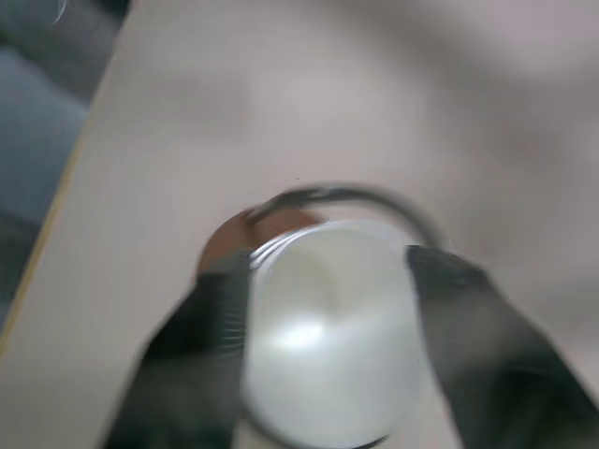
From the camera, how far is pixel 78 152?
0.221 m

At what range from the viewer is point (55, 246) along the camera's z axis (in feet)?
0.707

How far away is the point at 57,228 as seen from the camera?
0.216 metres

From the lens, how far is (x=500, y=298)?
0.070 metres

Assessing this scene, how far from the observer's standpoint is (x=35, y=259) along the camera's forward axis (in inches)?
8.37

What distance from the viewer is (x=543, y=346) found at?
6.4 cm

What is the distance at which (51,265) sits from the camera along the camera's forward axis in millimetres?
215

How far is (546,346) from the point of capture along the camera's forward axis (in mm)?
64

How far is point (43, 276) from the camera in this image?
21.3 centimetres
